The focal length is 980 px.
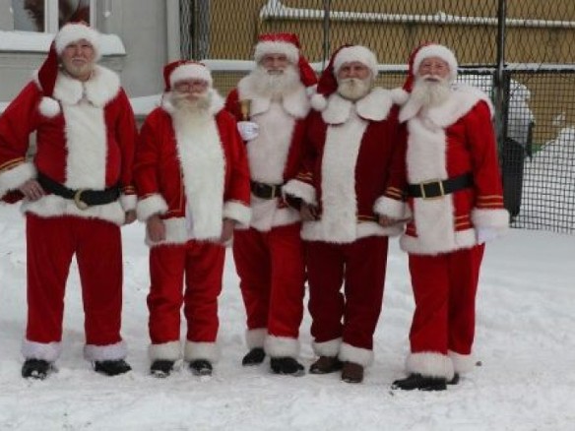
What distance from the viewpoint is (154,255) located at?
16.1 ft

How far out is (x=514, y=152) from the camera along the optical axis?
9102mm

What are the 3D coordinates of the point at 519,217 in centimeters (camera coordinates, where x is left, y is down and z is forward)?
(-214, 2, 909)

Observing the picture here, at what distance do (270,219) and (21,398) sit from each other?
1483mm

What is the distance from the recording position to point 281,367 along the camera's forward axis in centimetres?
500

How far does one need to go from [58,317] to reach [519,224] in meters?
5.14

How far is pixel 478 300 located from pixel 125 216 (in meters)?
2.50

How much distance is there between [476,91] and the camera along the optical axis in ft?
15.4

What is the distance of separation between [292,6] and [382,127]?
8313 millimetres

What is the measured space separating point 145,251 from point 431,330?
10.5ft

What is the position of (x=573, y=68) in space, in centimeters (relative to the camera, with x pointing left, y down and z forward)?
(-239, -123, 823)

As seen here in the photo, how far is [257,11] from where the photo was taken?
40.8 feet

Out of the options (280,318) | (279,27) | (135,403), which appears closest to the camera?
(135,403)

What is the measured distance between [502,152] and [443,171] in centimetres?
425

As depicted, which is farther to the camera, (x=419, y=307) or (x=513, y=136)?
(x=513, y=136)

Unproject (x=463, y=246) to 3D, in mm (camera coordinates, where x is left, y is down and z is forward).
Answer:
(-822, 145, 4605)

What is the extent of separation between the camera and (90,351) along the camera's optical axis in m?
5.00

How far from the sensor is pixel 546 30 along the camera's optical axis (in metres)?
14.7

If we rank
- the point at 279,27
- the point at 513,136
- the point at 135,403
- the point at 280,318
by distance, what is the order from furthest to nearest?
the point at 279,27 > the point at 513,136 > the point at 280,318 > the point at 135,403

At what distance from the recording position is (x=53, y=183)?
4.74 m

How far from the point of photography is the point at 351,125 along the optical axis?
4.79 m

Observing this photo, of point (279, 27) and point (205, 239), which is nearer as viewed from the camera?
point (205, 239)
